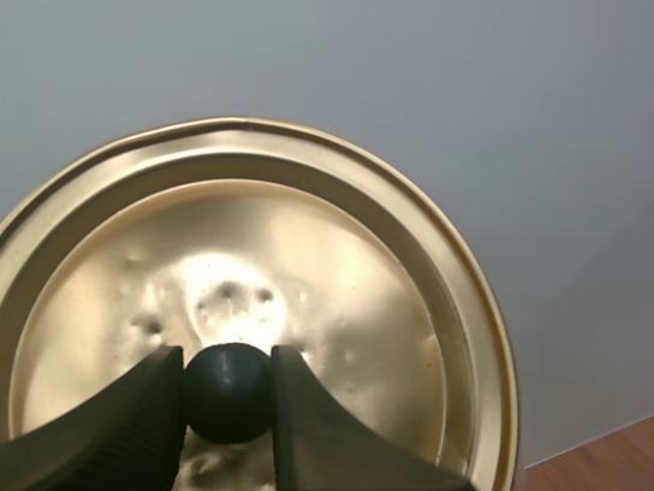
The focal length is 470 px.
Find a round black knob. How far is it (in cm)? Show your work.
Position in the image: (227, 379)
Edges: (228, 343), (228, 443)
Size in pixels = 443 - 343 = 100 px
Physical size: about 2.5 cm
Distance = focal length * physical size / size in pixels = 470 * 2.5 / 100 = 11.8 cm
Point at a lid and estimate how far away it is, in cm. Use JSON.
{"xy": [198, 235], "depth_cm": 15.1}
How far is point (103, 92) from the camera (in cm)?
25.4
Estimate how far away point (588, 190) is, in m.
0.341
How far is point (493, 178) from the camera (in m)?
0.321
